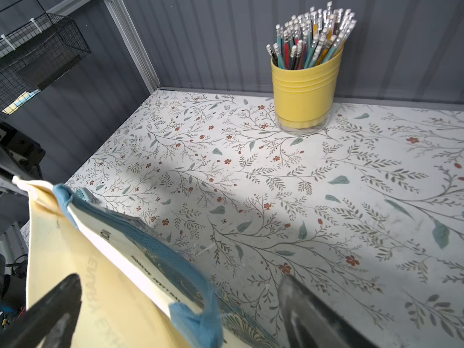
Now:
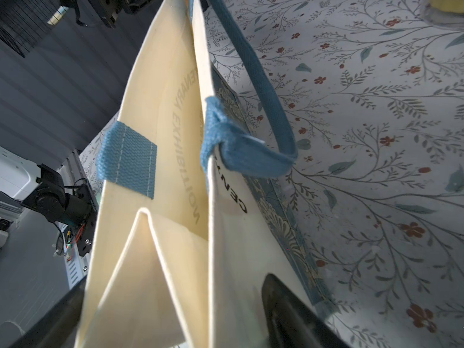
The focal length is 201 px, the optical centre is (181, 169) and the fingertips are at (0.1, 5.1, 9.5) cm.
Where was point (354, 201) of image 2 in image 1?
[253, 251]
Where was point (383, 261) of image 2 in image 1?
[272, 294]
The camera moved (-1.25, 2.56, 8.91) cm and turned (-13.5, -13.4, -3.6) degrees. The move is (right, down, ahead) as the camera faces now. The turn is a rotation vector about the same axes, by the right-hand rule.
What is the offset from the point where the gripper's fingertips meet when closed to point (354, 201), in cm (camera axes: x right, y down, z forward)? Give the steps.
Same point in image 1: (253, 251)
Lens distortion: small
With the camera's turn undone = (253, 251) rotated by (13.5, 13.4, 3.6) degrees = (300, 212)
Parallax in x = 300 - 354 = -54 px
Pixels from centre = 300 - 181 = 119 px
Depth = (focal length · move right - pixels from centre · move ahead) / parallax = (201 · (-1.25) - 119 · 8.91) / (-54) = (-251.25 - 1060.29) / (-54) = -1311.54 / (-54) = 24.3 cm
Right of the camera ≈ 21.0 cm
Down from the camera ≈ 3.6 cm
From the fingertips = (right, down, depth) - fingertips = (21.0, 3.6, 24.3) - (0.1, 5.1, 9.5) = (20.9, -1.5, 14.8) cm
If I closed now, would that point be between the fingertips? no
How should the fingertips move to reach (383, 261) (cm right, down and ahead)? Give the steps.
Same point in image 1: (272, 294)
Lens distortion: small
With the camera's turn undone = (272, 294) rotated by (13.5, 13.4, 3.6) degrees = (314, 254)
Parallax in x = 314 - 383 = -69 px
Pixels from centre = 314 - 181 = 133 px
Depth = (focal length · move right - pixels from centre · move ahead) / parallax = (201 · (-1.25) - 133 · 8.91) / (-69) = (-251.25 - 1185.03) / (-69) = -1436.28 / (-69) = 20.8 cm
Right of the camera ≈ 21.0 cm
Down from the camera ≈ 8.9 cm
From the fingertips = (right, down, depth) - fingertips = (21.0, 8.9, 20.8) - (0.1, 5.1, 9.5) = (20.9, 3.8, 11.3) cm
If I closed now, would that point be between the fingertips? no
